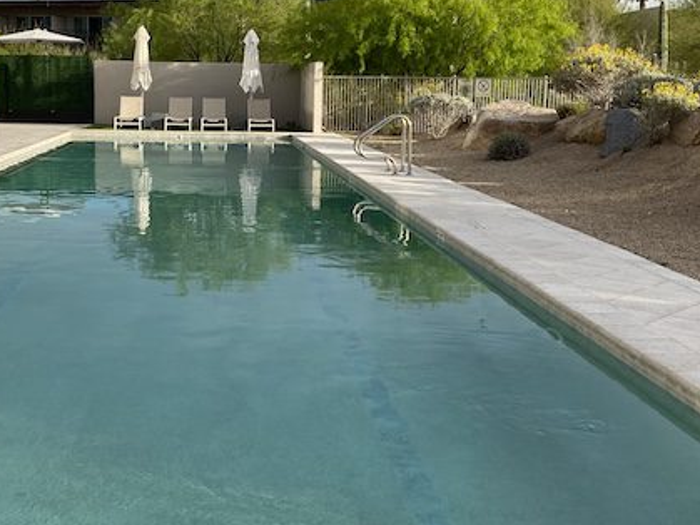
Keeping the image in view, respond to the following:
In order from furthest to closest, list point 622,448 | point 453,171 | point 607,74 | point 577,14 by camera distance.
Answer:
point 577,14 > point 607,74 > point 453,171 > point 622,448

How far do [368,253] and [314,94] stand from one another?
16.5m

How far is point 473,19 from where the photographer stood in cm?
2416

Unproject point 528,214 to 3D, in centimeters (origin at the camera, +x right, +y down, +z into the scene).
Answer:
(198, -54, 1091)

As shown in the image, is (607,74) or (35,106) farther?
(35,106)

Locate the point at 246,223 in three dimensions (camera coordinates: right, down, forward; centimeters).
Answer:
(-117, -45, 1076)

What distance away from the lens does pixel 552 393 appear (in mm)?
5265

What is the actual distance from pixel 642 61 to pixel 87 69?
52.3 feet

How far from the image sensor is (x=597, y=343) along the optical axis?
5.84 metres

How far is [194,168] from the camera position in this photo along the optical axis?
16576 millimetres

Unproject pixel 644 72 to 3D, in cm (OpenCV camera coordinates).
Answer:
(513, -334, 1716)

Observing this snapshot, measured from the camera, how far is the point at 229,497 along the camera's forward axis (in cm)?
387

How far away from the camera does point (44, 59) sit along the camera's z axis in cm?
2748

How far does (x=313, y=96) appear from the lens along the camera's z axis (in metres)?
25.2

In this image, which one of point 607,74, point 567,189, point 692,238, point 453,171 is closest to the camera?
point 692,238

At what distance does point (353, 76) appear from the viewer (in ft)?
82.7

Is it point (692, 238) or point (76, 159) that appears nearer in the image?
point (692, 238)

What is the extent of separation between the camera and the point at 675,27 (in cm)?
4031

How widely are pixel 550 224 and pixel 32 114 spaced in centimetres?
2152

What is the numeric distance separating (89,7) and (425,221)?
47.3m

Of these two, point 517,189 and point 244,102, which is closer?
point 517,189

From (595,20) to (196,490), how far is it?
41.3 metres

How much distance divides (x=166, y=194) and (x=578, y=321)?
7.92m
